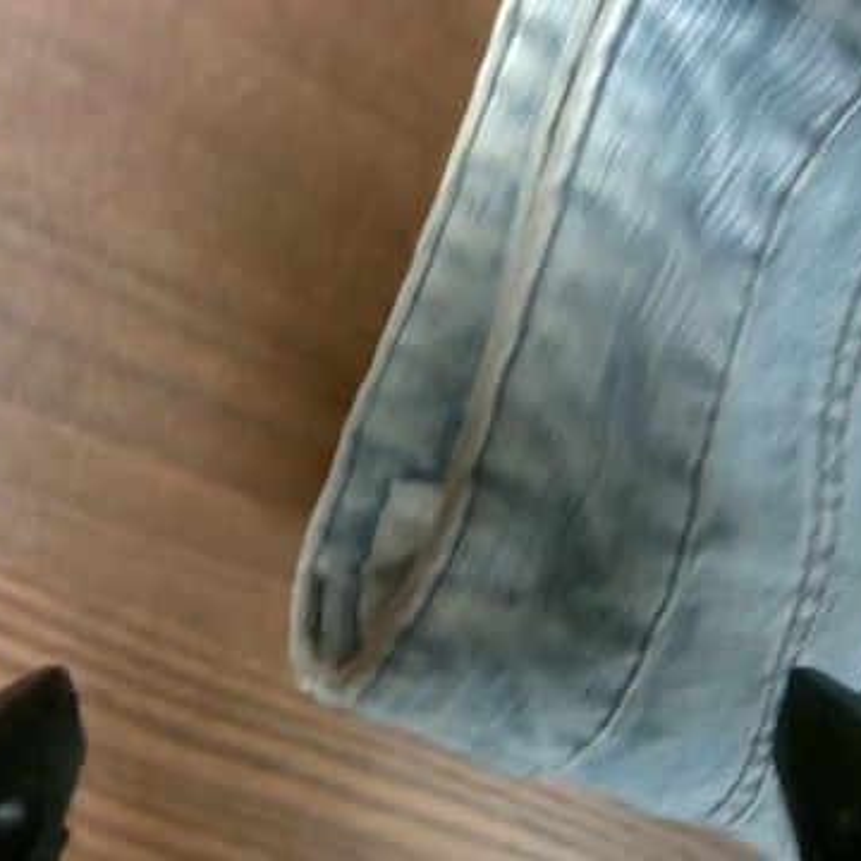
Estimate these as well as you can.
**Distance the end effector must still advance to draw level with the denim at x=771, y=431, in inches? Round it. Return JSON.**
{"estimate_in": 3}

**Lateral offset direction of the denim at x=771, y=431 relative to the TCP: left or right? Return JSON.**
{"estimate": "right"}

